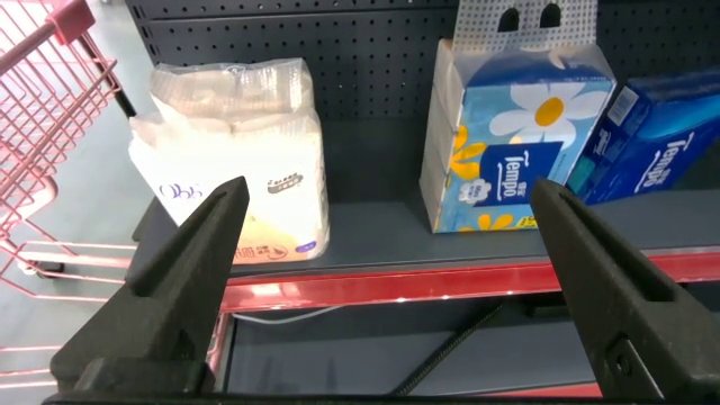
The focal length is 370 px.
estimated 3D distance, the spot at pixel 269,275 to the spot at pixel 225,235	0.29 meters
depth at the spot at pixel 397,372	0.64 meters
depth to the spot at pixel 268,104	0.35 meters
the spot at pixel 348,32 to the spot at pixel 101,322 dist	0.47 meters
farther from lens, the spot at pixel 269,275 or the spot at pixel 225,235	The spot at pixel 269,275
measured distance the spot at pixel 583,20 to the spot at pixel 268,104	0.28 meters
camera proximity the spot at pixel 101,322 vs the spot at pixel 583,20	The spot at pixel 101,322
the spot at pixel 348,32 observed depth	0.47 meters
